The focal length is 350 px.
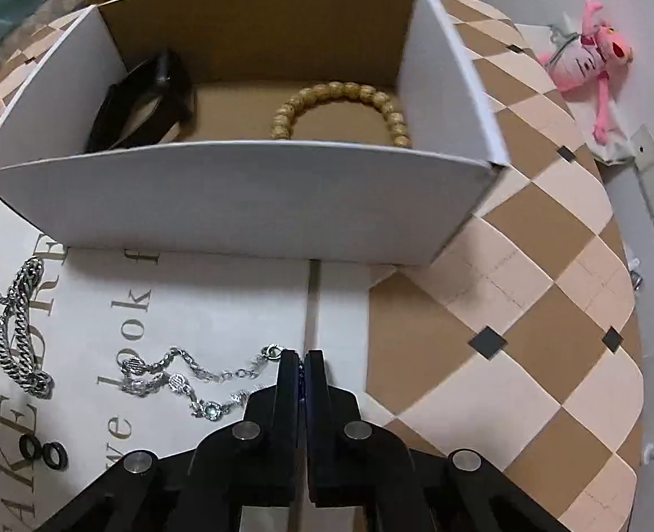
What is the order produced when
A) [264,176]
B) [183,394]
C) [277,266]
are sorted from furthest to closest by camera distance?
[277,266]
[183,394]
[264,176]

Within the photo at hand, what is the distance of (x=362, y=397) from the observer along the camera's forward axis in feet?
0.41

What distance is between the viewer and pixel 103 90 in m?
0.15

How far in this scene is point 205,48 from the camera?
0.16 m

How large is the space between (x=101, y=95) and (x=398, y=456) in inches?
8.34

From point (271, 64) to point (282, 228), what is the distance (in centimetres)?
11.6

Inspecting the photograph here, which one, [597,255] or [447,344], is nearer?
[447,344]

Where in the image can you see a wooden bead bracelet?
(349, 104)

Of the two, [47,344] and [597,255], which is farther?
[597,255]

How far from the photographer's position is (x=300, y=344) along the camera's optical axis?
0.13 m

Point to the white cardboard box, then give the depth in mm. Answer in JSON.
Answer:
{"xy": [235, 192], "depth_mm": 98}

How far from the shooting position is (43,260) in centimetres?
13.5

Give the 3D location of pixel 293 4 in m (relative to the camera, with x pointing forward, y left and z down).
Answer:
(0.137, 0.014, -0.130)

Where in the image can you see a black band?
(145, 102)

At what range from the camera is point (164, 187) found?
9.3 centimetres

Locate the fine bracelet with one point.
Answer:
[178,383]

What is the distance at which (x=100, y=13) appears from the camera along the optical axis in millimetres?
122

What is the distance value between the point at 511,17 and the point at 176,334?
128.6cm

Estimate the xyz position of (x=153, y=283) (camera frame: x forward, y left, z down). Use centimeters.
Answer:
(13.5, 7.3, 0.7)

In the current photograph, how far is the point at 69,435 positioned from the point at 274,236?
0.12m

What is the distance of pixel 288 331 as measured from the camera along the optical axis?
0.13m

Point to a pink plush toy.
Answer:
[592, 62]
